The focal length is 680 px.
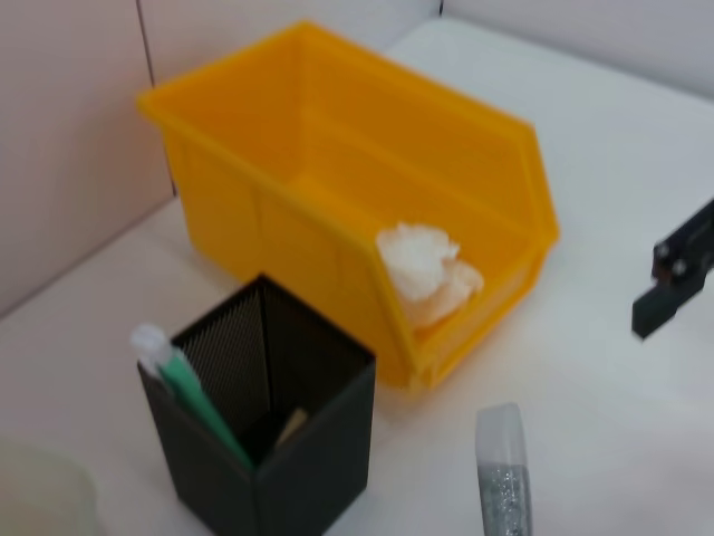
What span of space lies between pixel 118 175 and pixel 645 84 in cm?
48.6

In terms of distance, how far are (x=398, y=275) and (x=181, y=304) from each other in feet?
0.48

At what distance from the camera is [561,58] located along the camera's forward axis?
0.68 metres

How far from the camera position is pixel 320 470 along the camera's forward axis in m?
0.30

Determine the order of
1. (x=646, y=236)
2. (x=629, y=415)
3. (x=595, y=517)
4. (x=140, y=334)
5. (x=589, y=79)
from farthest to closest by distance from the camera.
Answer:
1. (x=589, y=79)
2. (x=646, y=236)
3. (x=629, y=415)
4. (x=595, y=517)
5. (x=140, y=334)

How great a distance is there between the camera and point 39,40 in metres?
0.37

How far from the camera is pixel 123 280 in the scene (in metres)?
0.46

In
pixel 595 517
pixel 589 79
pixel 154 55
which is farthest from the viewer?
pixel 589 79

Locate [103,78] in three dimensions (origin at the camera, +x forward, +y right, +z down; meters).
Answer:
(0.419, -0.151, -0.117)

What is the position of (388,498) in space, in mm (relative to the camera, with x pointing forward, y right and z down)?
(355, 20, 118)

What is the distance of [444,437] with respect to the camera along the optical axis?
1.248 ft

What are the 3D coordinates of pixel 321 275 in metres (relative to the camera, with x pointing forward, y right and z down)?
(0.364, -0.015, 0.002)

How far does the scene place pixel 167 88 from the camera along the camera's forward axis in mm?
400

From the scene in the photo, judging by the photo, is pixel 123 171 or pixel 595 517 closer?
pixel 595 517

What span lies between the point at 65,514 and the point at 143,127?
260mm

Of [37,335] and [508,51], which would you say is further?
[508,51]

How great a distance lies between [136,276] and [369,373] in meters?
0.24

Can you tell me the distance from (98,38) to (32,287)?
0.16 metres

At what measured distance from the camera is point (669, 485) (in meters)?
0.36

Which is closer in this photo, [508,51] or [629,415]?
[629,415]

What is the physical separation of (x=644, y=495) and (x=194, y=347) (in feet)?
0.80

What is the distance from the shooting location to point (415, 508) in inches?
13.82

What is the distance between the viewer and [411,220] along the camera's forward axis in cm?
47.2
